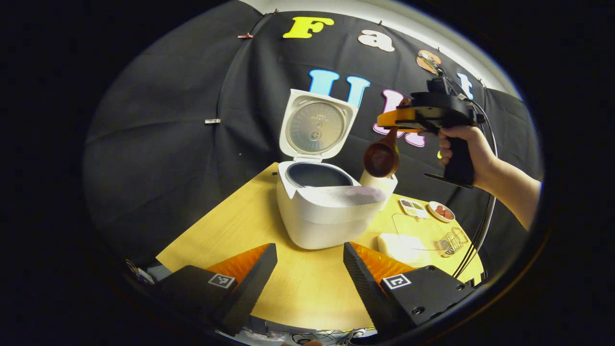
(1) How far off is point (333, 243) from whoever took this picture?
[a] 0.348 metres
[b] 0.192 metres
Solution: a
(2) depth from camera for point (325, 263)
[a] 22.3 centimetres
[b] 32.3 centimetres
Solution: b
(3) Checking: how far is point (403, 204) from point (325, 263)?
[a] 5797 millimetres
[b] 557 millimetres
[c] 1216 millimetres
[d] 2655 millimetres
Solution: b
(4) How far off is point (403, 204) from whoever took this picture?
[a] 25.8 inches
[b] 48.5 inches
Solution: a
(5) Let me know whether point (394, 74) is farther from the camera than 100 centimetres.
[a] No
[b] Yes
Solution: a
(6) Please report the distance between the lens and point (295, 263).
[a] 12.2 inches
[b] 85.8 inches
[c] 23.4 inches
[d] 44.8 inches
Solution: a
